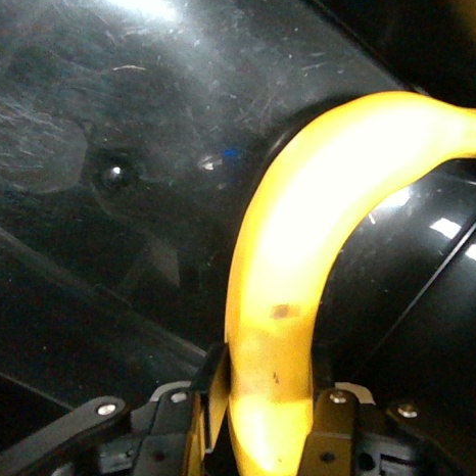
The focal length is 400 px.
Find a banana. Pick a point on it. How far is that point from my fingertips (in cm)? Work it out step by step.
Where the fingertips would meet: pixel (268, 384), depth ≈ 16.4 cm
Banana: pixel (373, 144), depth ≈ 13.8 cm
Ahead = object depth - fingertip depth = 13.8 - 16.4 = -2.6 cm
Right of the fingertips ≈ 3.8 cm
Down from the fingertips ≈ -9.4 cm
Straight-line distance = sqrt(ahead^2 + right^2 + down^2) = sqrt((-2.6)^2 + 3.8^2 + (-9.4)^2) = 10.5 cm
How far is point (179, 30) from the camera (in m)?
0.158
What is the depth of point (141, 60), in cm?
15.9
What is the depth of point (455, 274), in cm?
19.0
